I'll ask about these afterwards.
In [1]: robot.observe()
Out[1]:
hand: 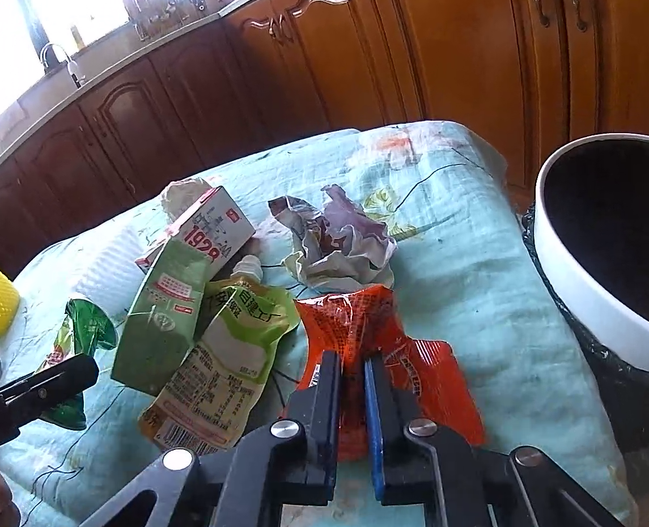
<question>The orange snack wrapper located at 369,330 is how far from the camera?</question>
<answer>about 12.2 centimeters</answer>
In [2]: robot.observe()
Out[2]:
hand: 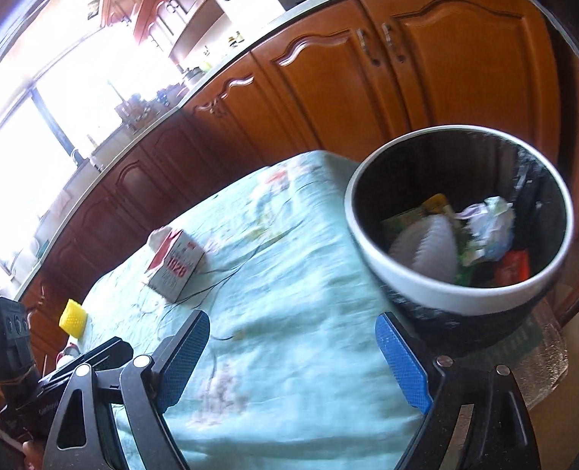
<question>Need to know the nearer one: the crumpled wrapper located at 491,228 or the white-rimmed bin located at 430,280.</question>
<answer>the white-rimmed bin</answer>
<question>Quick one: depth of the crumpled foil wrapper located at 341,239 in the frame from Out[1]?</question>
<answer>about 18.6 centimeters</answer>
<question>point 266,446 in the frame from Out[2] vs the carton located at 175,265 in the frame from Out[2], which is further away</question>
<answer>the carton located at 175,265 in the frame from Out[2]</answer>
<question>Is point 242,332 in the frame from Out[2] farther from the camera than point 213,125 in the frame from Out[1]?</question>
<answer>no</answer>
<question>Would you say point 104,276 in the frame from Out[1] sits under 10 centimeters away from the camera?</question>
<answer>no</answer>
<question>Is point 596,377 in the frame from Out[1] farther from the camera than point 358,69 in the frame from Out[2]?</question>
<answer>no</answer>
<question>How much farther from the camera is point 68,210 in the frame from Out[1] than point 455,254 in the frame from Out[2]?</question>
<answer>97.2 centimeters</answer>
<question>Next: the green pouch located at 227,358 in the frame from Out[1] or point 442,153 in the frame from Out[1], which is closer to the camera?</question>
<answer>the green pouch located at 227,358 in the frame from Out[1]</answer>
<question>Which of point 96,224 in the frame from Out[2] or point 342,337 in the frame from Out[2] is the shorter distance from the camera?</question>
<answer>point 342,337 in the frame from Out[2]</answer>
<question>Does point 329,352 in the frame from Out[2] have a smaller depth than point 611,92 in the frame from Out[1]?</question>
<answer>yes</answer>
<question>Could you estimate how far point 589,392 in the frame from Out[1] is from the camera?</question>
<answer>about 10.9 centimeters</answer>
